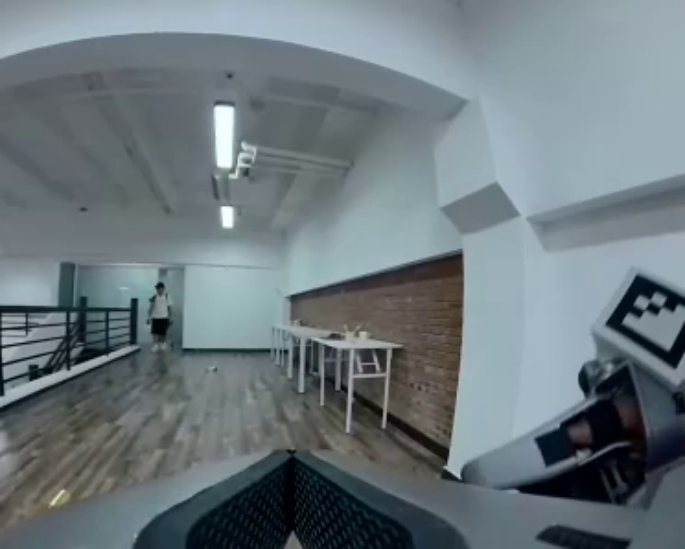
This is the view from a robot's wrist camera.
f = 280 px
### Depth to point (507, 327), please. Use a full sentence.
The camera sees point (507, 327) at a depth of 4 ft.

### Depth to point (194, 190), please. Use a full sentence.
The camera sees point (194, 190) at a depth of 15 ft.

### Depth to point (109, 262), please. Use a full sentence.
The camera sees point (109, 262) at a depth of 15 ft.

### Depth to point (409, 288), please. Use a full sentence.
The camera sees point (409, 288) at a depth of 8 ft.

